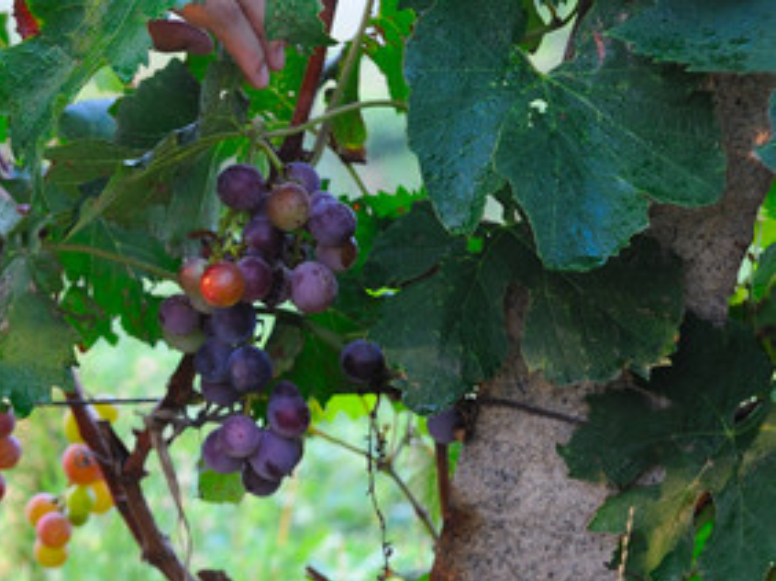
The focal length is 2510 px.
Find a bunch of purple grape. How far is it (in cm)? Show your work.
Location: (235, 307)
Endpoints: (232, 472), (290, 163)
Size in pixels = sqrt((290 - 232)**2 + (472 - 163)**2) = 314 px
Actual size ~ 17.2 cm
Distance from the camera = focal length * actual size / size in pixels = 2510 * 17.2 / 314 = 137.5 cm
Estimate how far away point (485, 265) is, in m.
1.35
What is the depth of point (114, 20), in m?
1.22
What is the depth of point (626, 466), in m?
1.36
